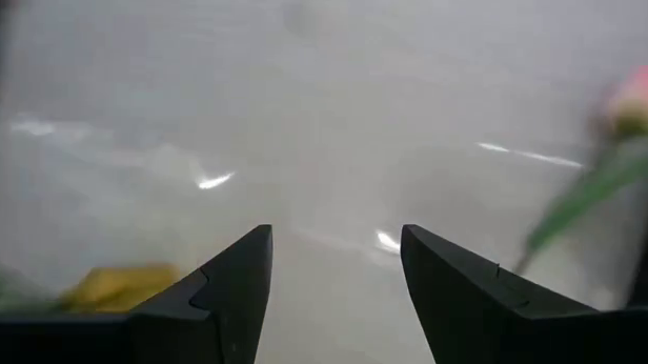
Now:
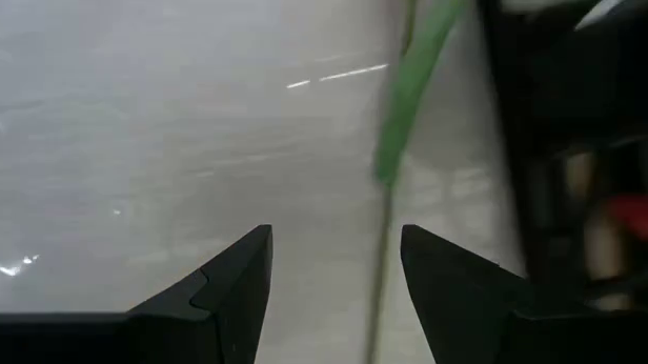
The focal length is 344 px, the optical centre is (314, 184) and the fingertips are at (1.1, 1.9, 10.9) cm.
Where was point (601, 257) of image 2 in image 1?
out of view
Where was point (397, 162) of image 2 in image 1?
[547, 241]
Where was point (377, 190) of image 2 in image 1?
[523, 252]
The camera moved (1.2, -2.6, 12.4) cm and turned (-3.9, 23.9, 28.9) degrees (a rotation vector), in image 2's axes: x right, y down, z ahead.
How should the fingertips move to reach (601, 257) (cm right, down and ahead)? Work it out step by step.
Match in image 1: out of view, so can't triangulate
Depth ≈ 18.1 cm
Right of the camera ≈ 15.3 cm
Down from the camera ≈ 3.9 cm
From the fingertips = (right, down, depth) - fingertips = (15.3, 3.9, 18.1) - (1.1, 1.9, 10.9) = (14.2, 2.0, 7.2) cm
Would closing now pinch that exact spot? no
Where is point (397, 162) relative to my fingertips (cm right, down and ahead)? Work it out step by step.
Match in image 1: (547, 241)
Lens distortion: small, but there's too little parallax to triangulate reliably
Depth ≈ 18.1 cm
Right of the camera = (x - centre x) × depth / focal length = (397 - 314) × 18.1 / 344 = 4.4 cm
Down from the camera = (y - centre y) × depth / focal length = (162 - 184) × 18.1 / 344 = -1.2 cm
From the fingertips = (right, down, depth) - fingertips = (4.4, -1.2, 18.1) - (1.1, 1.9, 10.9) = (3.3, -3.1, 7.2) cm
Would closing now pinch that exact spot? no
